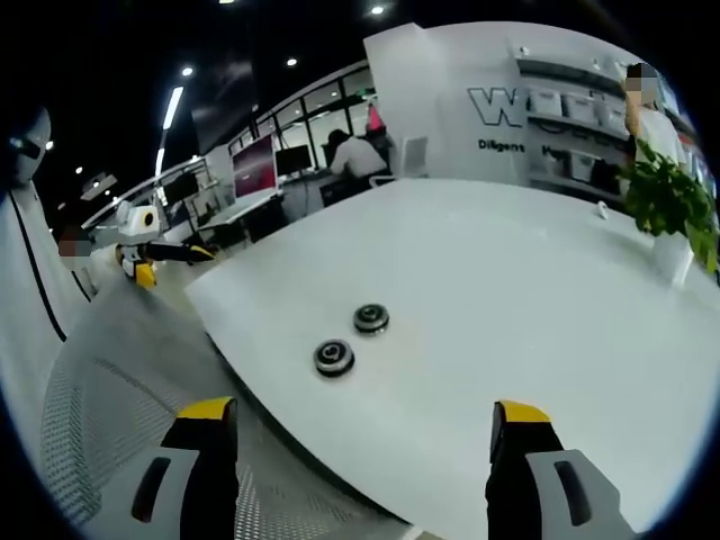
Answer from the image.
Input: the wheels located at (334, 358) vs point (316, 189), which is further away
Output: point (316, 189)
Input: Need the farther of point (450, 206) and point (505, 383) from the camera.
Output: point (450, 206)
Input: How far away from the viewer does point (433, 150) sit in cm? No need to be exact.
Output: 214 cm
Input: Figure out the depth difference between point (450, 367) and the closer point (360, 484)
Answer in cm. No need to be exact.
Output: 8 cm
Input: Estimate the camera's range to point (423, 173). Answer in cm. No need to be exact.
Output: 199 cm
